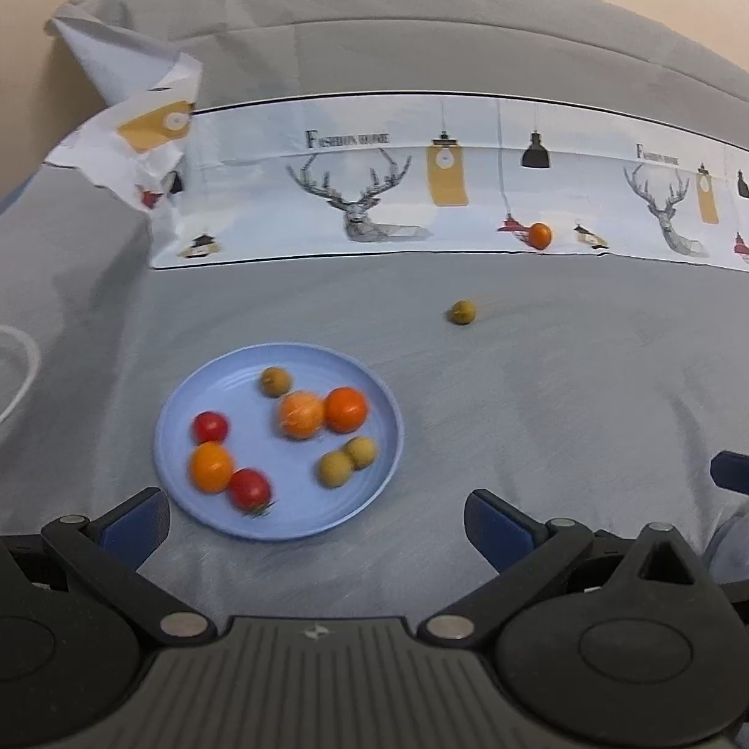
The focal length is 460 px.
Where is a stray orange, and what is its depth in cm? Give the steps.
Location: (301, 408)
Opposite edges: (300, 390), (300, 439)
Apparent span = 439 - 390 = 49 px
Physical span ≈ 3.9 cm
Distance = focal length * physical span / apparent span = 460 * 3.9 / 49 = 36.6 cm
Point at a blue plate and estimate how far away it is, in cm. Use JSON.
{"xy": [304, 508], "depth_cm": 32.5}
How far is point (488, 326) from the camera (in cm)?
47.8
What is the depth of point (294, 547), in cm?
30.2
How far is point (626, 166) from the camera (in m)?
0.620
